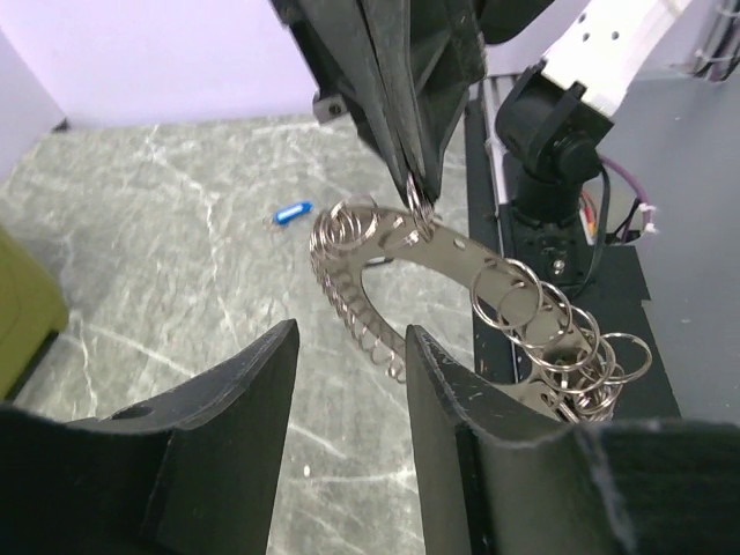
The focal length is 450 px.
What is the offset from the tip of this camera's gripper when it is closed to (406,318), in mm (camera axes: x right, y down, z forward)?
(42, 19, 284)

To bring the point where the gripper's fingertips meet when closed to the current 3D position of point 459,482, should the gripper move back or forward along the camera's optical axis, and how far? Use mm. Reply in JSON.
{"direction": "back", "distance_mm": 87}

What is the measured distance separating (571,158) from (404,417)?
25.5 centimetres

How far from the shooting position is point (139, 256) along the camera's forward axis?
0.54m

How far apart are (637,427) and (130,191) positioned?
0.70 meters

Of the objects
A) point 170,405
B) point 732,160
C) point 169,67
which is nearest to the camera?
point 170,405

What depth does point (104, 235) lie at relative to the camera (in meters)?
0.57

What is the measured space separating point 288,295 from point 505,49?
1.550 ft

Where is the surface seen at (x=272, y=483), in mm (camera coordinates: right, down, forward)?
(-25, 53, 116)

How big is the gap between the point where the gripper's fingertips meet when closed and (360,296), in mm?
42

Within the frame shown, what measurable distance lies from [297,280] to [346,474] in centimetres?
20.8

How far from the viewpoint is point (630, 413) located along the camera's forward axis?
0.35 metres

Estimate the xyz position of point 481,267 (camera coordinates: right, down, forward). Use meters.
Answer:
(0.037, -0.004, 0.147)

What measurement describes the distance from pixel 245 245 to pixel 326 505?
30.2 cm

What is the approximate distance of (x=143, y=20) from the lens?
0.64 m

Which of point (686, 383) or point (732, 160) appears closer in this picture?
point (686, 383)

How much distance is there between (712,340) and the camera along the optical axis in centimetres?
37.4

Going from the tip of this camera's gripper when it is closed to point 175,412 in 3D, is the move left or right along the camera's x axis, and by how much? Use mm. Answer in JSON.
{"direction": "left", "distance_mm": 27}

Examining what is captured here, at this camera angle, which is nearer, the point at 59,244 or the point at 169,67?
the point at 59,244

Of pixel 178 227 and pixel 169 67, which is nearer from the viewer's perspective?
pixel 178 227

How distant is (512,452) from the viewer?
44mm

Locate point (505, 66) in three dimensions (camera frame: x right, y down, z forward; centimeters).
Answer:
(20.1, -31.3, 65.7)

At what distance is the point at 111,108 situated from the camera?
2.524 feet

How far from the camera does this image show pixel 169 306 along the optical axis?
1.592 ft

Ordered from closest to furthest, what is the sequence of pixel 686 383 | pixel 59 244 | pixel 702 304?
pixel 686 383, pixel 702 304, pixel 59 244

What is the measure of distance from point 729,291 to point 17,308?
2.151 feet

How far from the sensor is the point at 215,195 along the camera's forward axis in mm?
593
